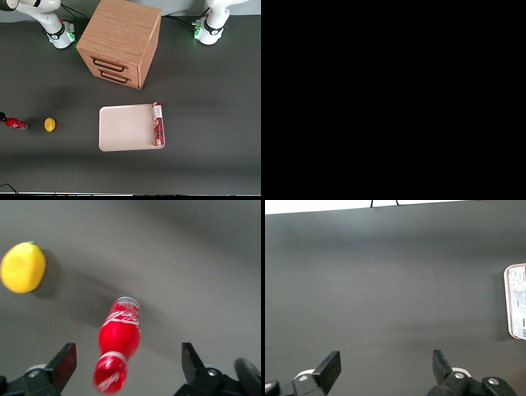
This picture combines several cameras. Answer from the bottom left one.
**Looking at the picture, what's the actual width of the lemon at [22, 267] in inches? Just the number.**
2.9

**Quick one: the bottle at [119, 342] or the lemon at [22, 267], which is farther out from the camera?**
lemon

